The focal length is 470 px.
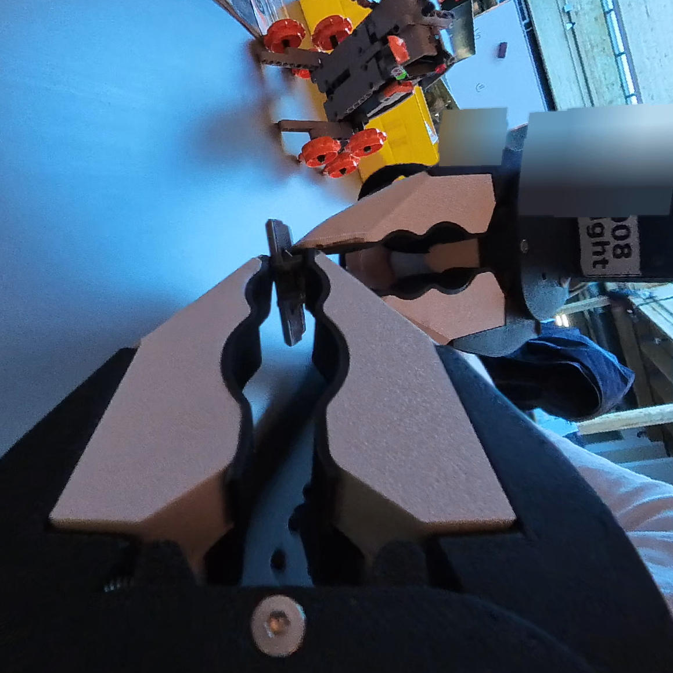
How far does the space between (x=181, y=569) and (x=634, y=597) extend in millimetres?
55

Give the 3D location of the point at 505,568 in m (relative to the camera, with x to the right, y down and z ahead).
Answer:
(0.020, 0.028, 0.064)

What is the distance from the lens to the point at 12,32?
15.4cm

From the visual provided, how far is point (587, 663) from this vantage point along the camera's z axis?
0.185ft

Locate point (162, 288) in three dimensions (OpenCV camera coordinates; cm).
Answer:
(-8.0, -2.3, 20.2)

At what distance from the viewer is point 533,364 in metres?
1.273

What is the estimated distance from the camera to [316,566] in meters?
0.224

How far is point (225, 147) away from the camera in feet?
0.959

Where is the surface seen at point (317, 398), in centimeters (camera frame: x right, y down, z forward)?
(-1.5, 3.5, 28.6)

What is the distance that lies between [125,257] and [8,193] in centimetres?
5.1

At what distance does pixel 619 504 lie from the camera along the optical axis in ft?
1.215

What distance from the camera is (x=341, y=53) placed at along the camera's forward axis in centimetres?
40.4

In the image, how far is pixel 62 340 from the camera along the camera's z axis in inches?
5.86

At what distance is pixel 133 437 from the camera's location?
75mm
